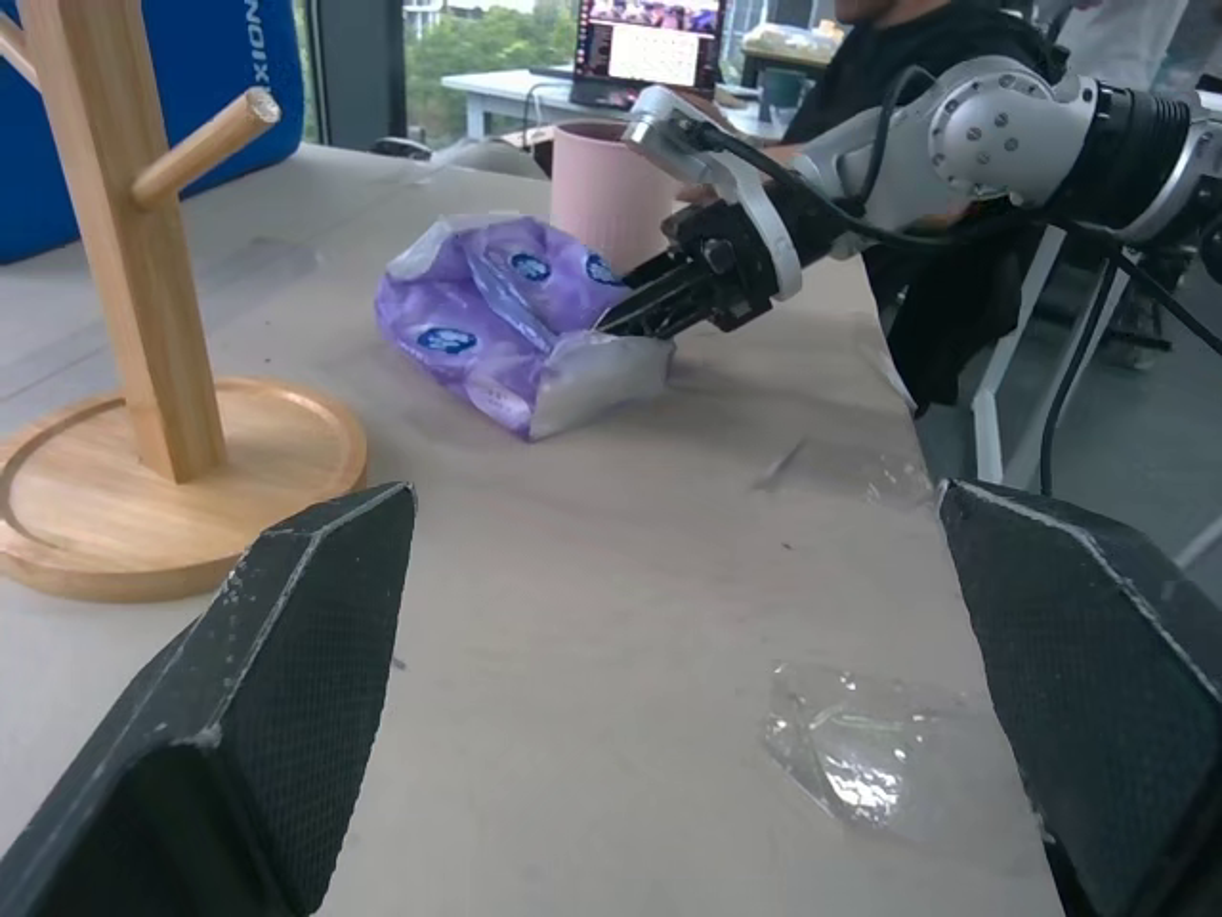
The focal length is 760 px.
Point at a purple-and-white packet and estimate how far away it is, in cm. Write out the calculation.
Location: (499, 297)
Opposite edges: (421, 237), (620, 404)
Size in the image = √((620 − 421)² + (404 − 237)²) = 260 px
Actual size ≈ 12.0 cm
Distance = focal length × actual size ÷ size in the image = 760 × 12.0 ÷ 260 = 35.1 cm
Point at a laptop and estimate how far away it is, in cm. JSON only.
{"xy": [652, 56], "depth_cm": 149.6}
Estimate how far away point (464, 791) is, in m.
0.182
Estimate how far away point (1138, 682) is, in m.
0.065
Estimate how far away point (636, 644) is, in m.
0.229
